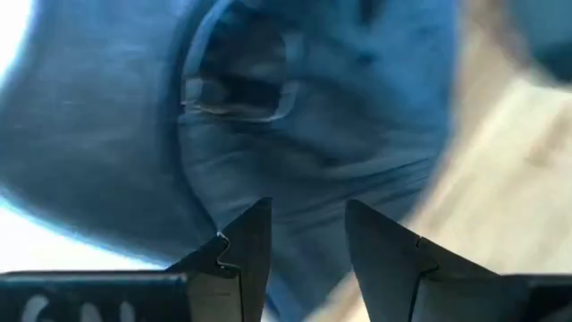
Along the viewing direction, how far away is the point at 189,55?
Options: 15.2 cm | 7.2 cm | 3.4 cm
15.2 cm
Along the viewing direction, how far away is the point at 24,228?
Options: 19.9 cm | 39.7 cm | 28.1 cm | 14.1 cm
14.1 cm
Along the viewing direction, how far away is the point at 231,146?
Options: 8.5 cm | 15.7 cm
15.7 cm
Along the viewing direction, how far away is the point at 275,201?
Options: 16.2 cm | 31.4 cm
16.2 cm
